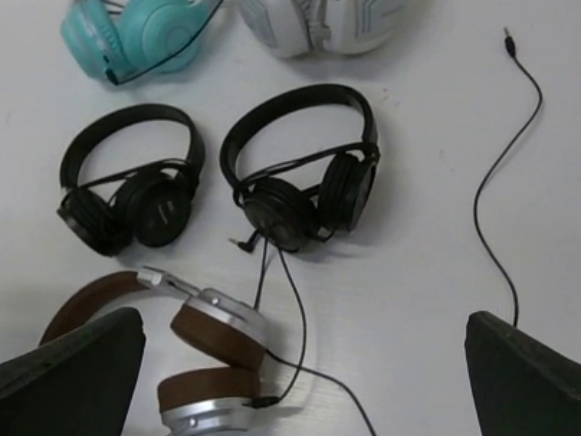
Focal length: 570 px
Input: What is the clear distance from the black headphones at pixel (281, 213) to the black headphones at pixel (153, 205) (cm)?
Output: 2.0
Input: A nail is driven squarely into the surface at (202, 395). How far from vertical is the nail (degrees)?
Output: 3
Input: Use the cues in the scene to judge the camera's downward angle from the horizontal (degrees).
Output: 62
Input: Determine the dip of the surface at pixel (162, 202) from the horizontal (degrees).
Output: 74
